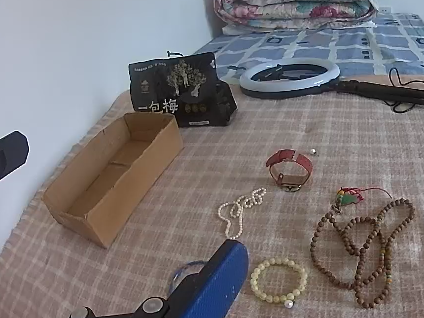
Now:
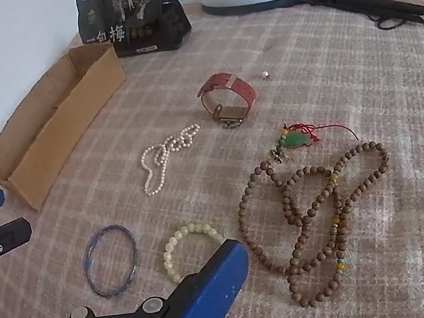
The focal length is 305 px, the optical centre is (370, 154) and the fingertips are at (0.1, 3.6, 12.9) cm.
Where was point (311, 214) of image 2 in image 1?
[366, 246]
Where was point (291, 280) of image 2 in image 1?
[357, 291]
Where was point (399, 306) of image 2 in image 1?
out of view
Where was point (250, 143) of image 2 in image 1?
[311, 202]
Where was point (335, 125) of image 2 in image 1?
[373, 188]
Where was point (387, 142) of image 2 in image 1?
[412, 198]
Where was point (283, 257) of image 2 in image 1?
[347, 277]
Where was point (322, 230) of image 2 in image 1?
[373, 258]
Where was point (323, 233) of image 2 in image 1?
[374, 260]
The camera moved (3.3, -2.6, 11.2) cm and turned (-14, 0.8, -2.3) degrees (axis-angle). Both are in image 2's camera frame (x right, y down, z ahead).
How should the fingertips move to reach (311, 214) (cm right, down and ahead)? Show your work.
In image 1: (366, 246)
Lens distortion: small
With the camera's turn undone = (366, 246) rotated by (14, -0.8, 2.3) degrees = (360, 169)
Shift in x = 360 - 311 = 49 px
Pixels from centre = 360 - 370 = -10 px
Depth = (focal length * move right - pixels from centre * move ahead) / shift = (305 * 3.3 - (-10) * 11.2) / 49 = (1006.5 - (-112)) / 49 = 1118.5 / 49 = 22.8 cm
Right of the camera: about -4.6 cm
Down from the camera: about 4.6 cm
Offset = (right, down, depth) - fingertips = (-4.6, 4.6, 22.8) - (0.1, 3.6, 12.9) = (-4.7, 1.0, 9.9) cm
Between the fingers? no
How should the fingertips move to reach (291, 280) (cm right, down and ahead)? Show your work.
In image 1: (357, 291)
Lens distortion: significant, but it mostly cancels in the depth
With the camera's turn undone = (357, 291) rotated by (14, -0.8, 2.3) degrees = (350, 208)
Shift in y = 208 - 280 = -72 px
Pixels from centre = 208 - 154 = 54 px
Depth = (focal length * move down - pixels from centre * move ahead) / shift = (305 * (-2.6) - 54 * 11.2) / (-72) = (-793 - 604.8) / (-72) = -1397.8 / (-72) = 19.4 cm
Right of the camera: about -5.5 cm
Down from the camera: about 8.8 cm
Offset = (right, down, depth) - fingertips = (-5.5, 8.8, 19.4) - (0.1, 3.6, 12.9) = (-5.6, 5.2, 6.5) cm
Between the fingers? no
